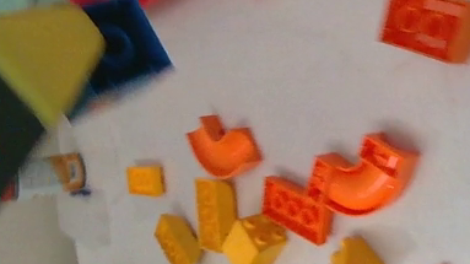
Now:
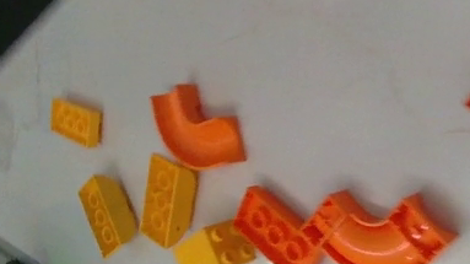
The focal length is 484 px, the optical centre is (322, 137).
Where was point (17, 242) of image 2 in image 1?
out of view
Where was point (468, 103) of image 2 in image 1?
[382, 39]
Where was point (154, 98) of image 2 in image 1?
[189, 134]
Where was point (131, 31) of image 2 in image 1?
[167, 93]
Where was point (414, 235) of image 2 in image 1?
[384, 164]
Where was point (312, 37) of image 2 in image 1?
[281, 43]
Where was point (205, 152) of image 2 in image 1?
[231, 162]
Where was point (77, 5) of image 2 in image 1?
[130, 89]
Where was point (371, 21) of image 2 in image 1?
[315, 13]
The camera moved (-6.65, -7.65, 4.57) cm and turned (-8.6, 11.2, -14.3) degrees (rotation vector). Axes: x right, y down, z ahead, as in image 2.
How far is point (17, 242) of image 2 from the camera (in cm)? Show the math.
Match in image 1: out of view, so can't triangulate
Depth by eye ≈ 52.8 cm
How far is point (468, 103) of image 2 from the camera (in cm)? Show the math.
Match in image 1: (382, 39)
Lens distortion: small
With the camera's turn undone = (382, 39) rotated by (8.6, -11.2, 14.3) degrees = (321, -31)
Shift in x = 321 - 468 = -147 px
Pixels from centre = 321 - 322 = -1 px
Depth = (focal length · move right - pixels from centre · move ahead) / shift = (484 · (-6.65) - (-1) · 4.57) / (-147) = (-3218.6 - (-4.57)) / (-147) = -3214.03 / (-147) = 21.9 cm
